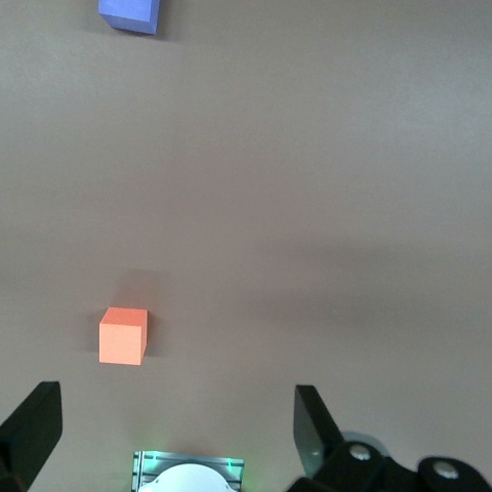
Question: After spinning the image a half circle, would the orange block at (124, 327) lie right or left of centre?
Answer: Right

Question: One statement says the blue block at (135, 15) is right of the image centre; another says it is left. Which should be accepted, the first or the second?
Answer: The second

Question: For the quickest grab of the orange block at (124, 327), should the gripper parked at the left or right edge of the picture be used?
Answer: Left

